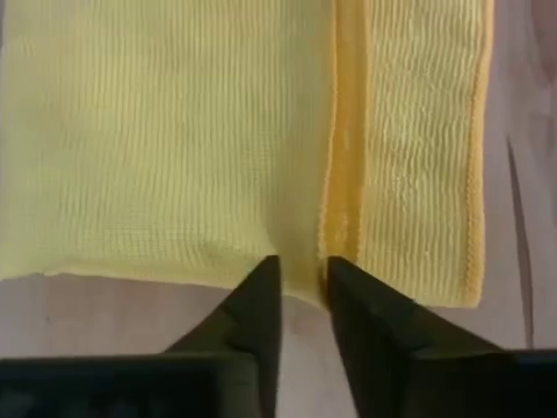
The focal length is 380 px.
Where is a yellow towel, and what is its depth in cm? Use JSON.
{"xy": [233, 131], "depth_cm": 12.8}
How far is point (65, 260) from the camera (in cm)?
12.8
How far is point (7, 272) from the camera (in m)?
0.134
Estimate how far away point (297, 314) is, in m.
0.137
